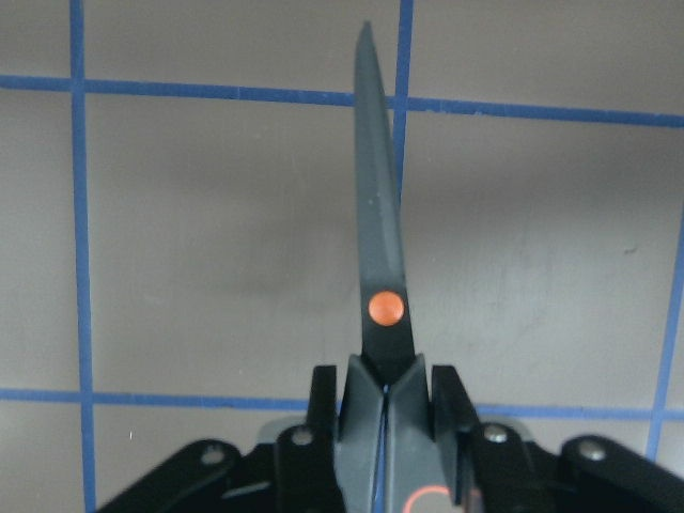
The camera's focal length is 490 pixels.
Work out how far the surface at (476, 66) is from the camera's viewpoint. No need to be exact. Tell me briefly.
Answer:
Somewhere near 0.38 m.
Which one's nearer, the surface at (276, 105) or the surface at (323, 466)? Answer in a sentence.
Answer:
The closer one is the surface at (323, 466).
Estimate how far from the lens the surface at (542, 144) is. No need to be exact. Answer in a sentence.
Answer:
I'd estimate 0.39 m.
What's the z-distance of the surface at (257, 309) from the camera? No need to be exact. Tell me briefly.
Answer:
0.39 m, roughly.
What's the z-distance of the surface at (522, 201) from the camera? No need to be exact. Answer in a sentence.
Answer:
It's about 0.39 m away.
How far is the surface at (419, 389) from where the picture was taken? No need to be exact. Tell me briefly.
Answer:
0.14 m, roughly.
